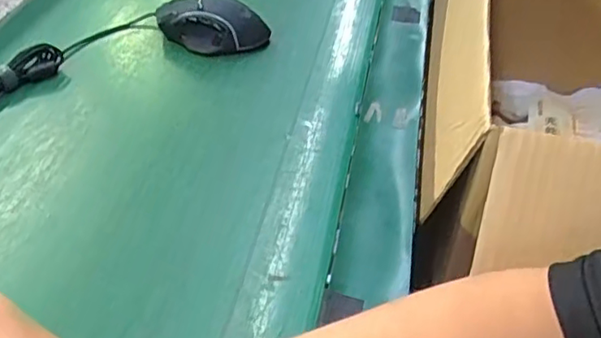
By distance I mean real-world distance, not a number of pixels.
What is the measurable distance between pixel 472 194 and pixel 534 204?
0.06 meters

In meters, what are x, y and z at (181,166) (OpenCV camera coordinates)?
(-0.091, -0.002, 0.450)

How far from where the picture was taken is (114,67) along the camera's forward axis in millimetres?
561

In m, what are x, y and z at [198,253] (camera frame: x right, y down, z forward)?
(-0.067, 0.055, 0.385)

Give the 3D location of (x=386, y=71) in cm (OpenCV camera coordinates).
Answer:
(8.0, -9.1, 56.2)

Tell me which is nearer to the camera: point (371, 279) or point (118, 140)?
point (371, 279)

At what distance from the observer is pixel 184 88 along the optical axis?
526 mm

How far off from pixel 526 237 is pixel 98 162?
1.028ft

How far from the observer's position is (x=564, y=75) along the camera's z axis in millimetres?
1273

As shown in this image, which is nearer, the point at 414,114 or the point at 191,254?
the point at 191,254

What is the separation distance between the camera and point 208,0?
1.876ft

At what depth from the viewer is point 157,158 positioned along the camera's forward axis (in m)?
0.46

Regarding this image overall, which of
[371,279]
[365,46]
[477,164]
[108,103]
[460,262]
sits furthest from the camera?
[365,46]

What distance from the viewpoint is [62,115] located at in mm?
501

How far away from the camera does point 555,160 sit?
0.38 meters

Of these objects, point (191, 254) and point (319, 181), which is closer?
point (191, 254)

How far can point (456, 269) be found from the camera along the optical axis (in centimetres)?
47.0

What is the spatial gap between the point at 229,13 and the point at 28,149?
0.22 m

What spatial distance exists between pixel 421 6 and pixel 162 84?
0.961 feet

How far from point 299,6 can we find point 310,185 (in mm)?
278

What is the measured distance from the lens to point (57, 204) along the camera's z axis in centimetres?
42.0

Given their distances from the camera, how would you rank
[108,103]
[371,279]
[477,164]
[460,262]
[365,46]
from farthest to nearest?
[365,46], [108,103], [460,262], [477,164], [371,279]

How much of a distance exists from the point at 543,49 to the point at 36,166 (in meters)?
1.00
